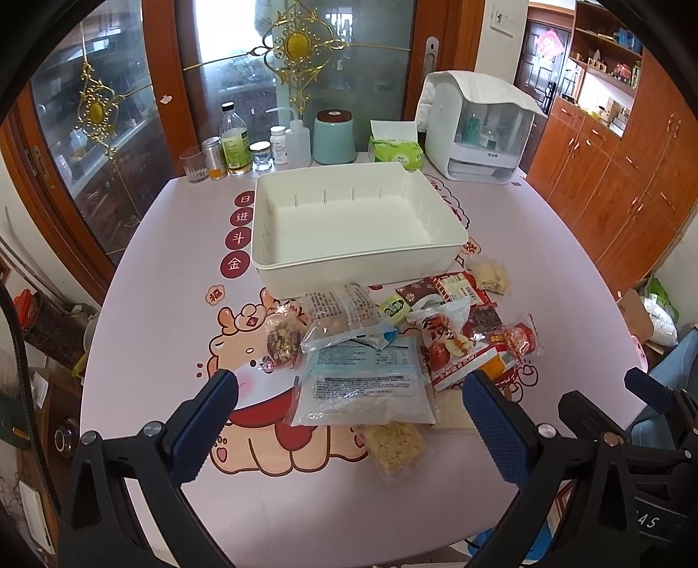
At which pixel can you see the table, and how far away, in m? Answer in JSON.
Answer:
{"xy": [545, 245], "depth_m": 0.503}

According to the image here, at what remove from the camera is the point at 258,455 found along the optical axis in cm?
26.6

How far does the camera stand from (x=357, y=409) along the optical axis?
25.5cm

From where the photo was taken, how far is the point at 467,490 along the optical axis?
0.790ft

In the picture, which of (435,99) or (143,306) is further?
(435,99)

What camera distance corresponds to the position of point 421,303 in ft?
1.223

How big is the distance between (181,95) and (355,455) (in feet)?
2.773

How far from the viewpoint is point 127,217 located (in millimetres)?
745

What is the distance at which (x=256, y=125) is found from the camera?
0.596 m

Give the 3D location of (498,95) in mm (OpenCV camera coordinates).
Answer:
(348, -459, 411)

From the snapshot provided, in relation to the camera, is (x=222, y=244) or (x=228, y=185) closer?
(x=222, y=244)

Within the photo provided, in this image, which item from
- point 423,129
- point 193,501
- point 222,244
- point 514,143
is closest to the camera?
point 193,501

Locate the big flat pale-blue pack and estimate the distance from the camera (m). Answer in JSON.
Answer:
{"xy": [366, 384], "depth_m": 0.275}

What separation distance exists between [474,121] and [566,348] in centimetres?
53.6

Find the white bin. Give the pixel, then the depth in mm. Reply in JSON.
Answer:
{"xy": [357, 267], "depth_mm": 360}

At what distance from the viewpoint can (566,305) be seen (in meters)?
0.404

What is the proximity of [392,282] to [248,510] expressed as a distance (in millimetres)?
383

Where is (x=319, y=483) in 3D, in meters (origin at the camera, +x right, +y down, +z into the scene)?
(-0.031, 0.214, 0.252)

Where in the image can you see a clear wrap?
(395, 445)

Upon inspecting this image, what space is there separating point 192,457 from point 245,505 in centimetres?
26.3

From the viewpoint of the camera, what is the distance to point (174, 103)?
454 millimetres
